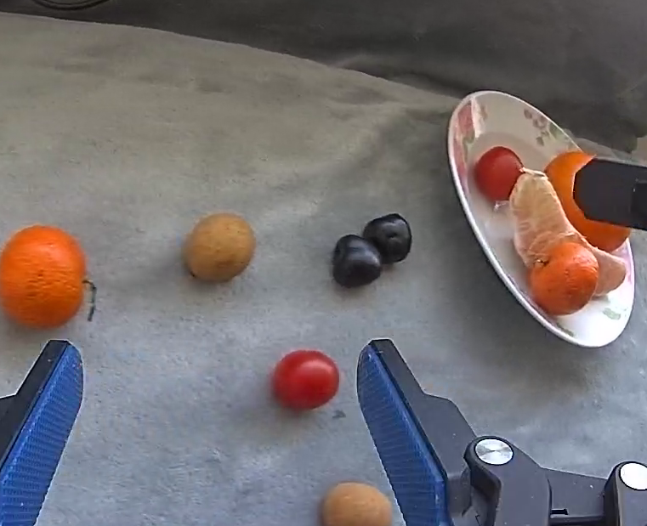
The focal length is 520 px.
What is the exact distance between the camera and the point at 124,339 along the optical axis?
0.618 feet

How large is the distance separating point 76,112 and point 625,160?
0.519 meters

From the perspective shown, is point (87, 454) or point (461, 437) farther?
point (87, 454)

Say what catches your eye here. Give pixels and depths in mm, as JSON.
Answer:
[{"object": "loose tomato", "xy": [306, 378], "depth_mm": 198}]

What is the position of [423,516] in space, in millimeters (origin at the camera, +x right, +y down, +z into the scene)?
(18, 41, 78)

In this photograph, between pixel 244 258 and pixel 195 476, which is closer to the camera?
pixel 195 476

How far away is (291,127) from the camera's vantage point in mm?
273

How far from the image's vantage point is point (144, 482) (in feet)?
0.556

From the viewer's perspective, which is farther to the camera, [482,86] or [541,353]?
[482,86]

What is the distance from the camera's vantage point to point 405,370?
0.352ft

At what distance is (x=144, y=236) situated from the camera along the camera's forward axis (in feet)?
0.688

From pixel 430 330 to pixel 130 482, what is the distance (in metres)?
0.159

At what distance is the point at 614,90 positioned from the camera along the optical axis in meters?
0.423

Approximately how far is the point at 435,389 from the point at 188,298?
126 mm

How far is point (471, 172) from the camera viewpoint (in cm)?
31.0

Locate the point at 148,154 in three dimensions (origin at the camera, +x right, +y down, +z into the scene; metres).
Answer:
(-0.080, -0.050, 0.226)

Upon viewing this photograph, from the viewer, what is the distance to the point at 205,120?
0.248m

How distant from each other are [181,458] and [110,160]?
0.132 meters
